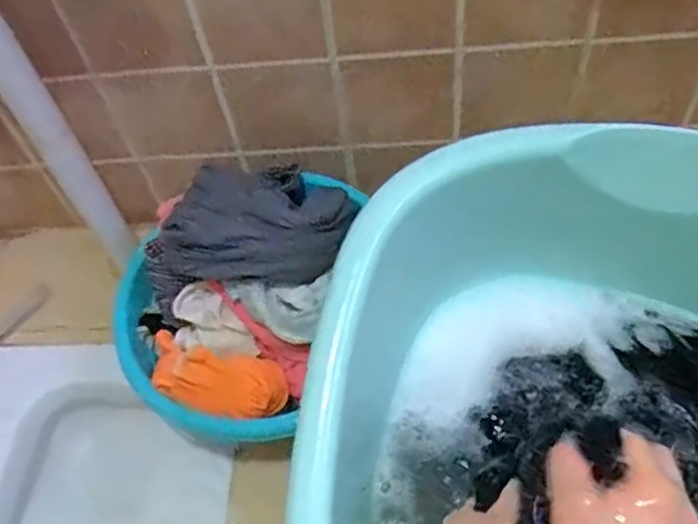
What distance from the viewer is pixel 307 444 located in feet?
1.505

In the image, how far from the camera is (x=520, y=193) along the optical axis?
2.095 feet

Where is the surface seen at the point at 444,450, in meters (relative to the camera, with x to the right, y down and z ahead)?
(0.086, 0.170, 0.592)

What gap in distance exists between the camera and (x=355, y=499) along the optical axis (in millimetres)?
567

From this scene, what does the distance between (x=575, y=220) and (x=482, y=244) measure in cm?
9.6

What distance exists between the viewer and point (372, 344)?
0.612 meters

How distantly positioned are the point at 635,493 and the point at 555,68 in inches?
23.35

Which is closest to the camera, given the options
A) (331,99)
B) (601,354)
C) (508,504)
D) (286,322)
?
(508,504)

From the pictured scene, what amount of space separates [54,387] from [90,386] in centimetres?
5.5

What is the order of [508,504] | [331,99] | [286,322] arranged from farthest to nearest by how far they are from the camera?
[331,99], [286,322], [508,504]

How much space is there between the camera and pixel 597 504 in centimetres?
36.2

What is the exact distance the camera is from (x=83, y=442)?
963 millimetres

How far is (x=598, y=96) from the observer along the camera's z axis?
0.842 meters

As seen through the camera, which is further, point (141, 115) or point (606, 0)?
point (141, 115)

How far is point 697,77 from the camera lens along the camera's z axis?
31.85 inches

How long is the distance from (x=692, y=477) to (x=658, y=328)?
0.134 meters

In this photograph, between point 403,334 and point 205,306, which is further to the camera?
point 205,306

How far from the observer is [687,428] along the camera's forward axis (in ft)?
1.844

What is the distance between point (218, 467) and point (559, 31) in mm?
707

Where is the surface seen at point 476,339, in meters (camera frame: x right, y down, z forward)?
(0.121, 0.074, 0.625)

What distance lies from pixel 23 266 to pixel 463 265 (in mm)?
768

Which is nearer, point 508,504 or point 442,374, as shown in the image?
point 508,504

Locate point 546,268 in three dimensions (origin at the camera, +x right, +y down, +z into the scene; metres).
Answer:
(0.202, 0.006, 0.667)
